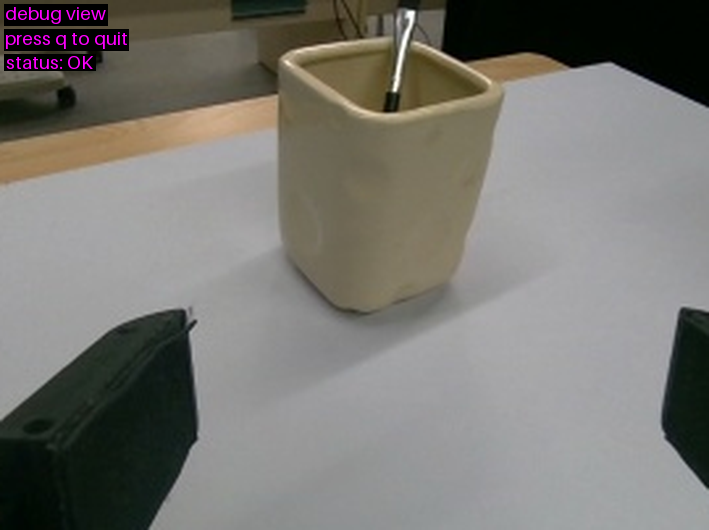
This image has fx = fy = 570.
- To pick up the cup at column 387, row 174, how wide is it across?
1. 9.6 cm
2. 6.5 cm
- 1
